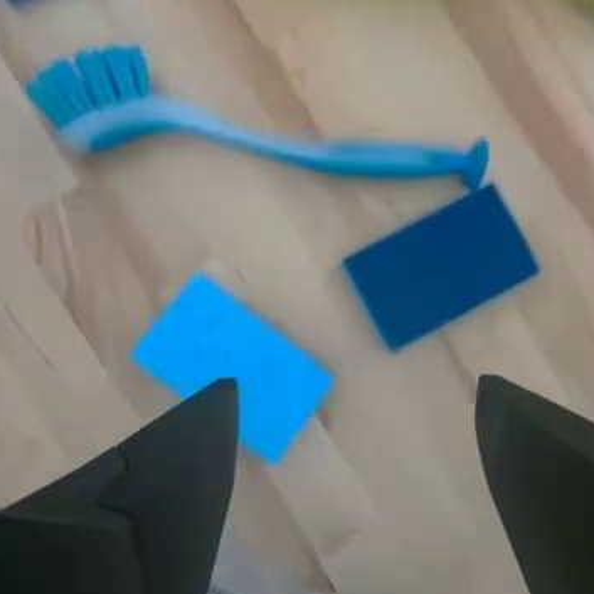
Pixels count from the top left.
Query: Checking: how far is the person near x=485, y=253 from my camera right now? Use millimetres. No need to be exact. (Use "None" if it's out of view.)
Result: None
Query: Point to the light blue flat rectangular sponge, then give the depth in millimetres. (Use "None" if it's out of view.)
Result: x=231, y=365, 314 mm
Query: need width of the dark blue rectangular sponge near x=440, y=266
Use millimetres. No need to be exact. (Use "None" if it's out of view.)
Result: 61 mm.
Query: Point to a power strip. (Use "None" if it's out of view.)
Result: None
Query: At which pixel can you see a blue long-handled dish brush, and how far away, in millimetres? (Use "None" if it's out of view.)
Result: x=365, y=160, 313 mm
